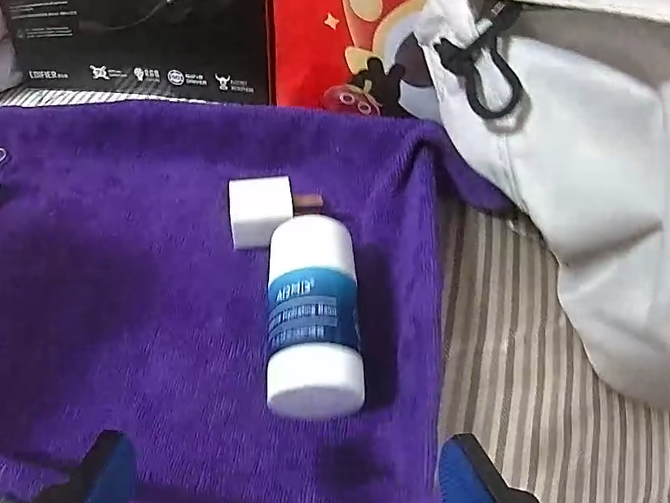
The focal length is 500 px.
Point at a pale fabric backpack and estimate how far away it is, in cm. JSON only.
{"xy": [645, 162], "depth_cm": 13.8}
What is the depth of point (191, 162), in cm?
27.0
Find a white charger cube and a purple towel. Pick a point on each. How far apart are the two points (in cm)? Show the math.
White charger cube: at (260, 211), depth ≈ 22.2 cm
Purple towel: at (116, 284), depth ≈ 23.3 cm
Offset in the image plane ≈ 7.8 cm
Depth offset = 23.3 - 22.2 = 1.1 cm
Distance = √(offset in the image plane² + depth offset²) = √(7.8² + 1.1²) = 7.9 cm
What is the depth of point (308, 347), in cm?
17.5
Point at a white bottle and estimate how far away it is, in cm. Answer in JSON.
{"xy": [315, 317], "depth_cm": 18.2}
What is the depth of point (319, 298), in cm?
18.6
